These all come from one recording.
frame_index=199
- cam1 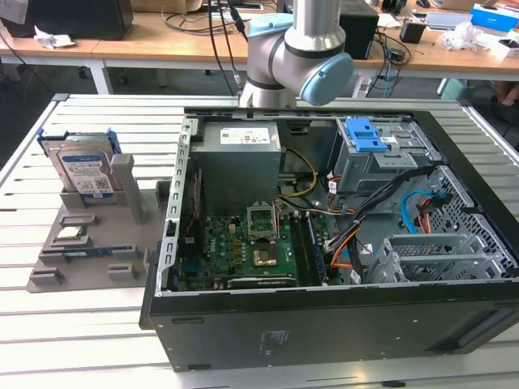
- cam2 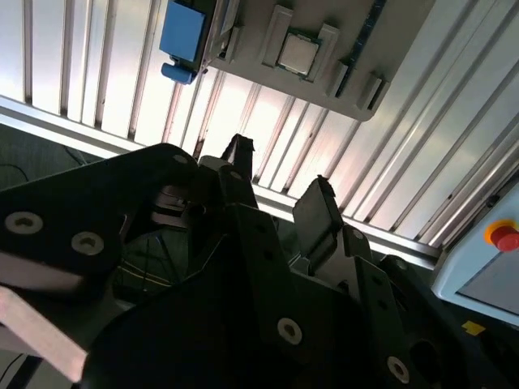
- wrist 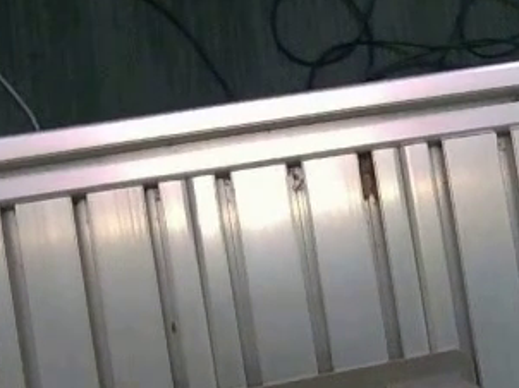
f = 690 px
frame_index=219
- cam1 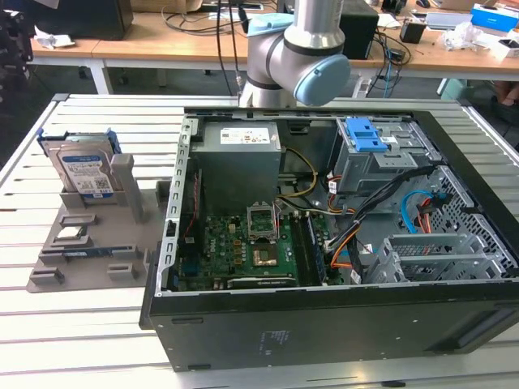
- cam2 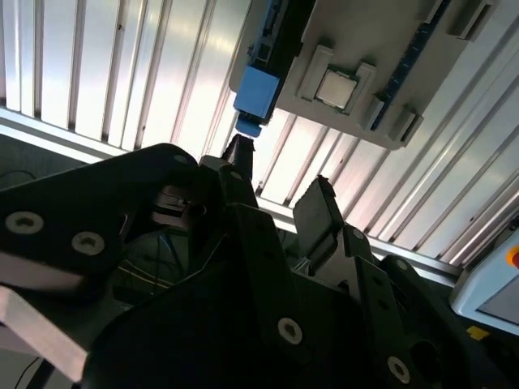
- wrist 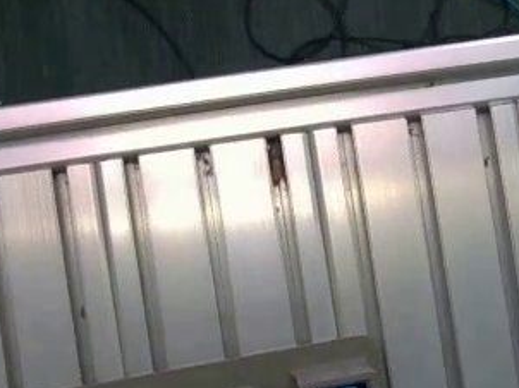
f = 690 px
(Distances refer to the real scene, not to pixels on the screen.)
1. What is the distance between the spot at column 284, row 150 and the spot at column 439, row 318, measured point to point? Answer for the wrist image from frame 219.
12.8 centimetres
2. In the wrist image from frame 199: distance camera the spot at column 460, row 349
36.1 centimetres
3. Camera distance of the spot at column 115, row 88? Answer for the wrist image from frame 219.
126.7 centimetres
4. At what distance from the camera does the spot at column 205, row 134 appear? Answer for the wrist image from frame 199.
39.1 centimetres
